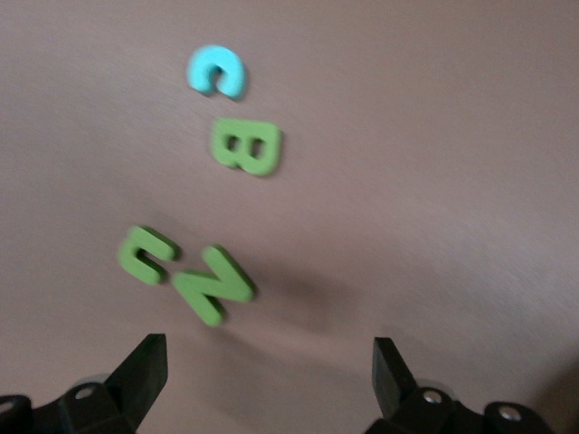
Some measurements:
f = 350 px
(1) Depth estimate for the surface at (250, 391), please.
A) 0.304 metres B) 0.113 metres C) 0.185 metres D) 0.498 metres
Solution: C
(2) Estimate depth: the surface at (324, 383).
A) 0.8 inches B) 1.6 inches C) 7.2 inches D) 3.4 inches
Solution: C
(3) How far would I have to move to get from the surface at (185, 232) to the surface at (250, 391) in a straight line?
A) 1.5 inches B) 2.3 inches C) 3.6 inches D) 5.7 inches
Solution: C
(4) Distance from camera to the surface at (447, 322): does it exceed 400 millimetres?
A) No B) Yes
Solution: A
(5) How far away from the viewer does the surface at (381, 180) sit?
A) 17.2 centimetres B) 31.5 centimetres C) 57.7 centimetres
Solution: A
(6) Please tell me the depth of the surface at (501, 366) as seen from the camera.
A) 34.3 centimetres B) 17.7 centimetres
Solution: B
